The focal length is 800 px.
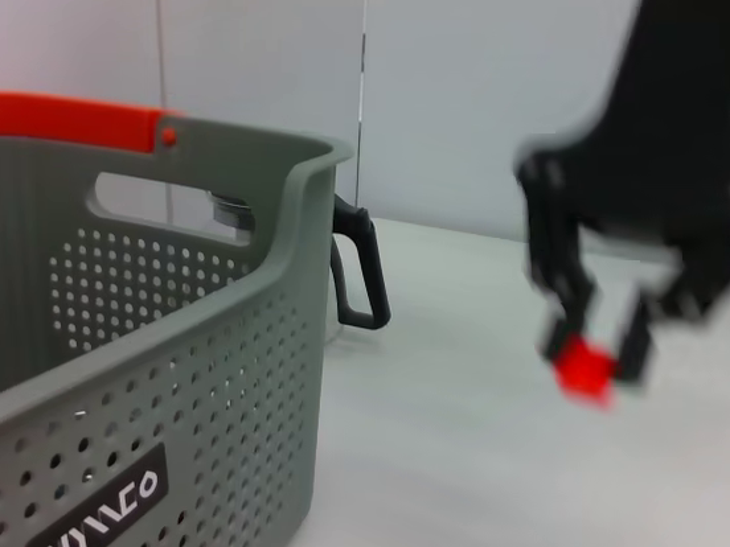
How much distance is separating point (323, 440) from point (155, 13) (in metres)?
0.33

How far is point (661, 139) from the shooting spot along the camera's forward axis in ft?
1.02

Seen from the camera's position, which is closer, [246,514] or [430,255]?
[246,514]

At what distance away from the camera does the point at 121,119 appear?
0.43m

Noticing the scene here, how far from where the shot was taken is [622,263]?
32.76 inches

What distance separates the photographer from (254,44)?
0.71m

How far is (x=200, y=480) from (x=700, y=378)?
0.42 metres

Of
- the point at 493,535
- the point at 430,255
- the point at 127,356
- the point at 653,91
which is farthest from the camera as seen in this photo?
the point at 430,255

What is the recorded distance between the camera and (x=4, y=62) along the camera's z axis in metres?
0.49

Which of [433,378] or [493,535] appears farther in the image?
[433,378]

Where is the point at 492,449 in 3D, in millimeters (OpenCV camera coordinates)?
(76, 106, 481)

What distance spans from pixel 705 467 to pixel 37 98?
43.6 centimetres

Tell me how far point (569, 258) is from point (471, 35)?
1.867 feet

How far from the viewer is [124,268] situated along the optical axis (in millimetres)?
457

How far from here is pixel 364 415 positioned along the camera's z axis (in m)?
0.51

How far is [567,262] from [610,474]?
0.18 m

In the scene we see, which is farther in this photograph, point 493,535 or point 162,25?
point 162,25

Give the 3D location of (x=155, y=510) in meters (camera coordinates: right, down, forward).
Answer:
(-0.070, 0.080, 0.272)

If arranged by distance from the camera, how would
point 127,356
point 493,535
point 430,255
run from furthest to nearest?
point 430,255, point 493,535, point 127,356

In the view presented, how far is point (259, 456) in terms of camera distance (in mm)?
334

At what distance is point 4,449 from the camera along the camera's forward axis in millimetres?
211

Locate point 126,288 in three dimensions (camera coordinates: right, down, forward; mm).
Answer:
(-135, 9, 461)

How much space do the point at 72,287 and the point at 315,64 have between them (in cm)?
42.5
